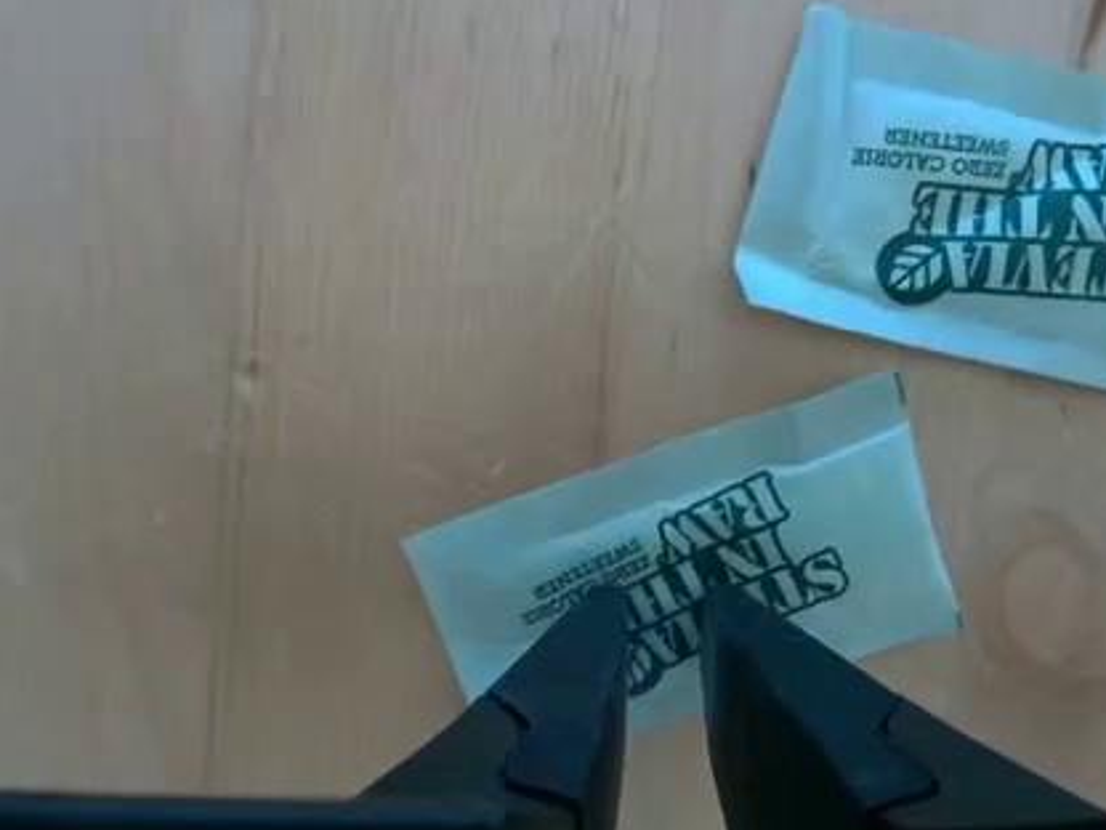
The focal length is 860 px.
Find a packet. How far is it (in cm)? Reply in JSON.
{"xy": [1016, 216], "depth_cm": 9.0}
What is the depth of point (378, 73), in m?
0.088
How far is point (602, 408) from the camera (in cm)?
9.4
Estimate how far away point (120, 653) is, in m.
0.096
